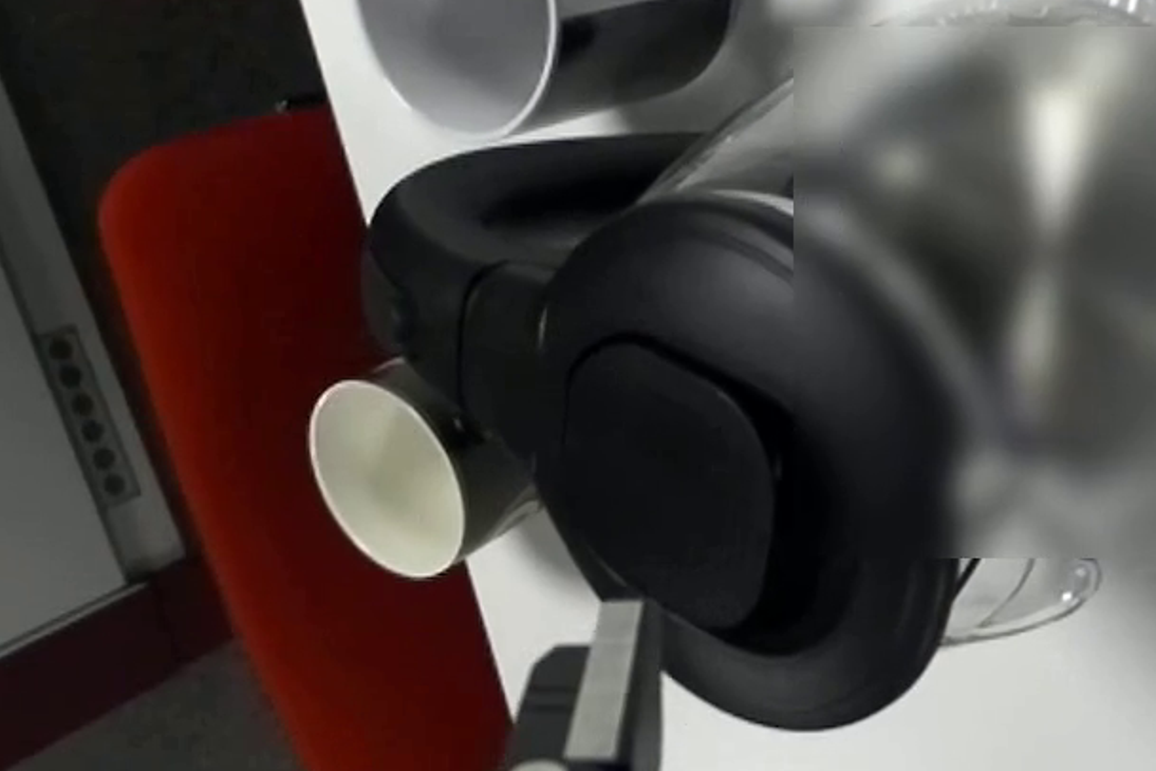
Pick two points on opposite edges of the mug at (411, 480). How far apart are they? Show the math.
Physical size ≈ 9.4 cm
Endpoints: (323, 392), (479, 547)
Size in pixels = √((479 − 323)² + (547 − 392)²) = 220 px
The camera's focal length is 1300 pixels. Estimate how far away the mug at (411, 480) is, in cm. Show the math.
Distance from the camera = focal length × physical size ÷ size in pixels = 1300 × 9.4 ÷ 220 = 55.5 cm
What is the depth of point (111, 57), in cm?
183.1
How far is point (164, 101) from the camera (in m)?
1.807
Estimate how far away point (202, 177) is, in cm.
68.8
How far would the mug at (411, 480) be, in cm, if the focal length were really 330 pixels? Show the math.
Distance from the camera = focal length × physical size ÷ size in pixels = 330 × 9.4 ÷ 220 = 14.1 cm
